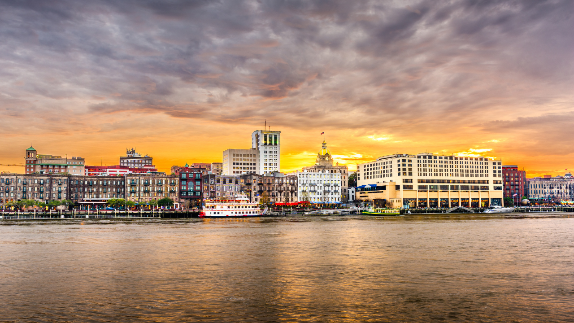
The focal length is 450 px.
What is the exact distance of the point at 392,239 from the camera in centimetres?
6638

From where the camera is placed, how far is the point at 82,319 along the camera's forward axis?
24312 millimetres

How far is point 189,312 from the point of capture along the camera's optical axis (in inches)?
998

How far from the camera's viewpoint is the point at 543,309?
25.5m

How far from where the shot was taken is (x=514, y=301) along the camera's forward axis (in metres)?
27.2

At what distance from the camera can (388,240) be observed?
64250 mm

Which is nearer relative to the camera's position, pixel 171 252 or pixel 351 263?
pixel 351 263

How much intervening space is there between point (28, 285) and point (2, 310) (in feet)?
23.7

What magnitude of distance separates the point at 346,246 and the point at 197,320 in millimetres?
35139

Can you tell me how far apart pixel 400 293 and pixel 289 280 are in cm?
859

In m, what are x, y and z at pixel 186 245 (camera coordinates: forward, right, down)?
(58.94, -13.09, 10.88)

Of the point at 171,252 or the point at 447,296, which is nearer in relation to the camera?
the point at 447,296

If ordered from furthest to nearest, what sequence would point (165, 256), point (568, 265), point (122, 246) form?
point (122, 246), point (165, 256), point (568, 265)

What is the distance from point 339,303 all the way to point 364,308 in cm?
174

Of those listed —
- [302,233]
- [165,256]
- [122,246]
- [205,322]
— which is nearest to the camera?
[205,322]

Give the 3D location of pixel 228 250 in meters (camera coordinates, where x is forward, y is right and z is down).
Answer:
(52.50, -6.83, 10.36)

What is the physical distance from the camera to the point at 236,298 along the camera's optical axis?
2855 cm

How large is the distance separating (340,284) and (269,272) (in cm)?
712

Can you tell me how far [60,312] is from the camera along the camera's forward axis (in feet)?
84.6

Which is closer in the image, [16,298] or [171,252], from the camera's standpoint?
[16,298]

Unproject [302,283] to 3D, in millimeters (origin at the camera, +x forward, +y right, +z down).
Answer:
(33219, 1134, 8923)

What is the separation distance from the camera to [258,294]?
2975cm

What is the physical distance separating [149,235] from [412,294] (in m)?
54.8
